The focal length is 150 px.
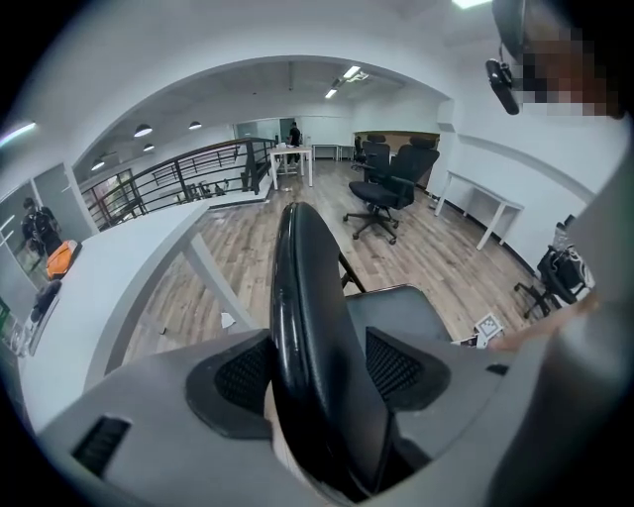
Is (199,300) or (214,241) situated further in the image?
(214,241)

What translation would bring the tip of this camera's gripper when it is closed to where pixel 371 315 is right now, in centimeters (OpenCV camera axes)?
(17.5, 15.5, 36.9)

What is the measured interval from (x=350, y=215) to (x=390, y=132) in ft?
13.575

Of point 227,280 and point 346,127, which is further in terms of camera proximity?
point 346,127

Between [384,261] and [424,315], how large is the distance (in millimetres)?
837

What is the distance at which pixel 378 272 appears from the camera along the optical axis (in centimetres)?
115.9

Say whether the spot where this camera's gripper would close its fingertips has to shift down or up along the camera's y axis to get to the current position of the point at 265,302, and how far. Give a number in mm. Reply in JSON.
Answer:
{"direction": "down", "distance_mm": 270}

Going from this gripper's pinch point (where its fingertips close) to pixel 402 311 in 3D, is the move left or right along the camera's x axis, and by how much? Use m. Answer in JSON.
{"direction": "right", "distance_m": 0.294}

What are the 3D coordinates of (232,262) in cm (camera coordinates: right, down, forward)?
(-78.5, 7.2, 124.9)

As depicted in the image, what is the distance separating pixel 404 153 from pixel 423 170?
38.6 centimetres

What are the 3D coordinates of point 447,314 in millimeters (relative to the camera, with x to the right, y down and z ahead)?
(921, 427, 836)

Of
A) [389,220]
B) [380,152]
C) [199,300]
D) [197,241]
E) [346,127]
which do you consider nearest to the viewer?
[197,241]

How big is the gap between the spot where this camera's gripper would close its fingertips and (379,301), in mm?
479

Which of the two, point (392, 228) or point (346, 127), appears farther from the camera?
point (346, 127)

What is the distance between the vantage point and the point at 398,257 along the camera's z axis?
1.297 metres

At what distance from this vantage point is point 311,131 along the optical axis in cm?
520.2

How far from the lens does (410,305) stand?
1.619ft

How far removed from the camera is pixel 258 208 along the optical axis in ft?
7.005

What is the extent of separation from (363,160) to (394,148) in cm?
112.2

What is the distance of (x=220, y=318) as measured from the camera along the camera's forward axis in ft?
2.777

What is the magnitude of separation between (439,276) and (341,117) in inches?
279.05

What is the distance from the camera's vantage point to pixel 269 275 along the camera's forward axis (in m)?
1.143

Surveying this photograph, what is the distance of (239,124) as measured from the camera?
189.00 inches

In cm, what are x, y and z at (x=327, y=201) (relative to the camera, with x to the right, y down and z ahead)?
(13.7, -85.2, 229.4)

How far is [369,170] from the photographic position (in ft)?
4.888

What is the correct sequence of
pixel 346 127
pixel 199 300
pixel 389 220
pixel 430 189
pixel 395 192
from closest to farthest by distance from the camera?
pixel 199 300 < pixel 395 192 < pixel 389 220 < pixel 430 189 < pixel 346 127

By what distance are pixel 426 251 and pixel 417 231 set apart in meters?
0.403
